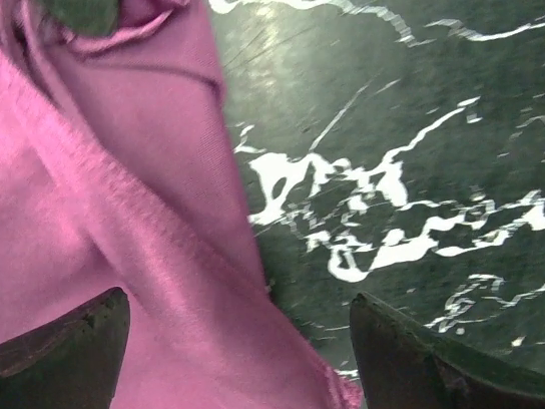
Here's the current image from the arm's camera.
(1) The purple cloth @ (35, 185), left of the hand or right of it?
Solution: left
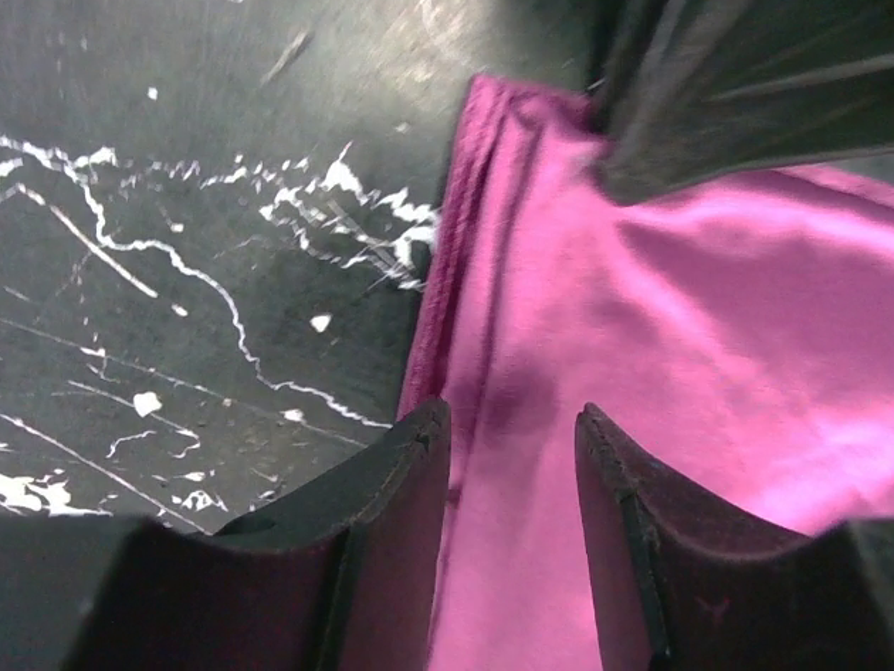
(2) The cloth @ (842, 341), left of the hand or right of it?
Solution: right
